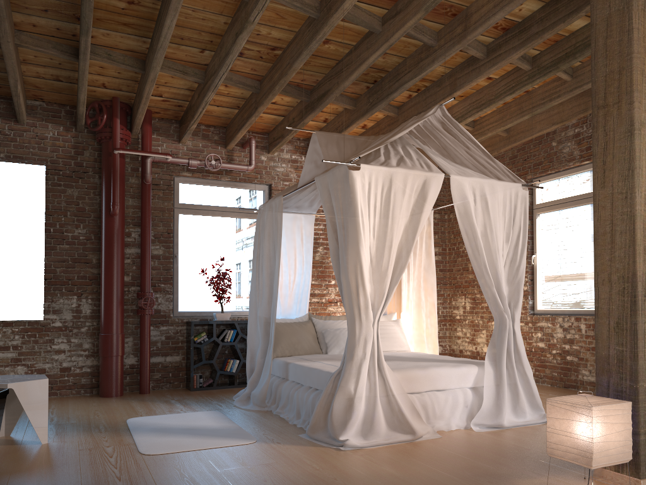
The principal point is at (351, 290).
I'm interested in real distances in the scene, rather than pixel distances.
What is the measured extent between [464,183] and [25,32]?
13.4 ft

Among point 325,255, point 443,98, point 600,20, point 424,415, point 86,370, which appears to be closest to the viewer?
point 600,20

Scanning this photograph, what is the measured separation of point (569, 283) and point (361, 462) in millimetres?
4315

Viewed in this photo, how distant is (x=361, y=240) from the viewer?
4.14 metres

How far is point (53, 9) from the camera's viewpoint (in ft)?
15.0

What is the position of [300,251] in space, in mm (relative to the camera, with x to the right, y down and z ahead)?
(-575, -446, 6369)

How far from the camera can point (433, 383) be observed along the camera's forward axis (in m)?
4.63

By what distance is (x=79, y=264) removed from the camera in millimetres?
6492

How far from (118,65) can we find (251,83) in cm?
132

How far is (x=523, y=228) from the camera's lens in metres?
4.92

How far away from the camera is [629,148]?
309 cm

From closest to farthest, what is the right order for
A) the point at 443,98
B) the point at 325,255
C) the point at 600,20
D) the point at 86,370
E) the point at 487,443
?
the point at 600,20
the point at 487,443
the point at 443,98
the point at 86,370
the point at 325,255

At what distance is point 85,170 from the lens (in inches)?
258

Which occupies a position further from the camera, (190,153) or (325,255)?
(325,255)

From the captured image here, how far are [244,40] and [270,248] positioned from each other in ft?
6.52

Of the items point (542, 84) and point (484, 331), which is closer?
point (542, 84)

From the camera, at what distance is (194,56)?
5.43m

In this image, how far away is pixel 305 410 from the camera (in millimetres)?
4726

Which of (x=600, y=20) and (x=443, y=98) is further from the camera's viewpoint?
(x=443, y=98)

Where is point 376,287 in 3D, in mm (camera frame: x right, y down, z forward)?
(203, -23, 4300)

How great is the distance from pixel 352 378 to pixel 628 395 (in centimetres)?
184

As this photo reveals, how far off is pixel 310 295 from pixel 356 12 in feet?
13.1

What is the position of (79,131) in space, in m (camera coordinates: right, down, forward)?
(-3.19, -1.87, 6.52)
